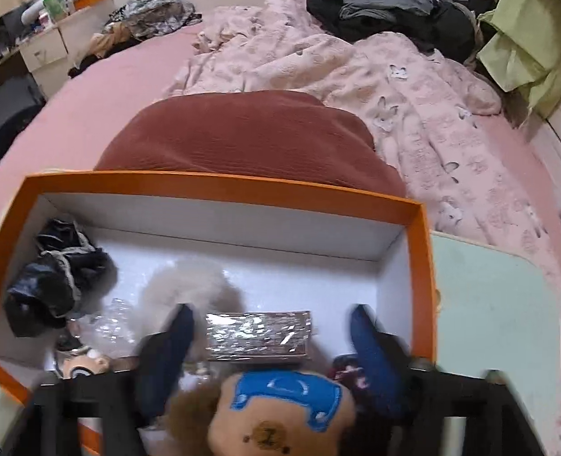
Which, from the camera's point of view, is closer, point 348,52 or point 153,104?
point 153,104

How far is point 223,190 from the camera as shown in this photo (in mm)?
122

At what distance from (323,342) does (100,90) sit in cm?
99.5

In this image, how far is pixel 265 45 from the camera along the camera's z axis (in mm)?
480

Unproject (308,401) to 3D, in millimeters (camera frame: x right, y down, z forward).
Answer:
(10, 59, 81)

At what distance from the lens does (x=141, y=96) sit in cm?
64.8

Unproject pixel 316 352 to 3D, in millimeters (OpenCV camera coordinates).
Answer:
(20, 68, 140)

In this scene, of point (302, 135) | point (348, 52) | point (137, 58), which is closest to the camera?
point (302, 135)

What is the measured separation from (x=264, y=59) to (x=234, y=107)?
0.332 m

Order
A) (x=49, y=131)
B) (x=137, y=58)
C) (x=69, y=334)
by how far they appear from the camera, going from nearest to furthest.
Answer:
1. (x=69, y=334)
2. (x=49, y=131)
3. (x=137, y=58)

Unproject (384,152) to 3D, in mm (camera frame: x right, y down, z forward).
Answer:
(172, -126, 424)

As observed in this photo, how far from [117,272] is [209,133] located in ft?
0.445

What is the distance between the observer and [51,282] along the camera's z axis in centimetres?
11.6

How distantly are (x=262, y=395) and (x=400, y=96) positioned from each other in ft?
1.646

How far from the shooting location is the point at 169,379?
0.246 ft

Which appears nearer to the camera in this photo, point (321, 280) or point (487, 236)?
point (321, 280)

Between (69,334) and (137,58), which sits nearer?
(69,334)

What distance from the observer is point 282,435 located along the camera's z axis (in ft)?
0.233

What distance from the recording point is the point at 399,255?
0.131 m

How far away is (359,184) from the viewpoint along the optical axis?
0.216m

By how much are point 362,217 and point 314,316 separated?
0.063m

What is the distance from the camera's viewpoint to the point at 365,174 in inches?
8.92

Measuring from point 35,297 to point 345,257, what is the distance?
0.186m
